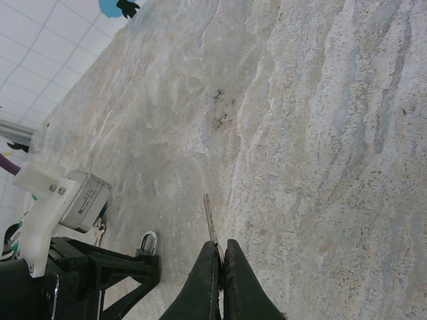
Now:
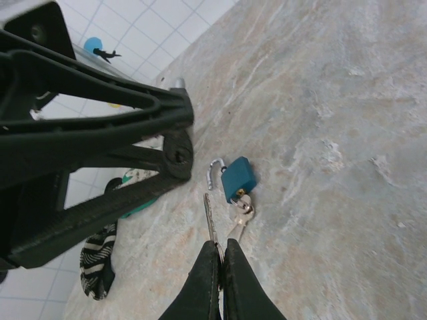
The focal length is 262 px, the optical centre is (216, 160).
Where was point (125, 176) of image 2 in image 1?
[20, 221]
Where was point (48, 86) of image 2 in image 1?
moved
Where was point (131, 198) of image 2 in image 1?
moved
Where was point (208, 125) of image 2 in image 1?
[80, 166]
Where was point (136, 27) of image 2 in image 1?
[11, 81]
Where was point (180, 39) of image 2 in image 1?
[58, 87]
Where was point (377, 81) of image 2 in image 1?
[155, 132]
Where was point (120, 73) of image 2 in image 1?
[5, 122]
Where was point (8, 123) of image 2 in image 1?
moved
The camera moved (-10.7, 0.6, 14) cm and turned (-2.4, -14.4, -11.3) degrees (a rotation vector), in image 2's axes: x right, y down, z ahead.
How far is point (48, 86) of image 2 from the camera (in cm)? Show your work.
Match in image 1: it moved, so can't triangulate
Estimated depth ~ 10.2 cm
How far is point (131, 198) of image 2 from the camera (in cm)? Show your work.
Match in image 1: it moved, so can't triangulate
Estimated depth ~ 11.6 cm
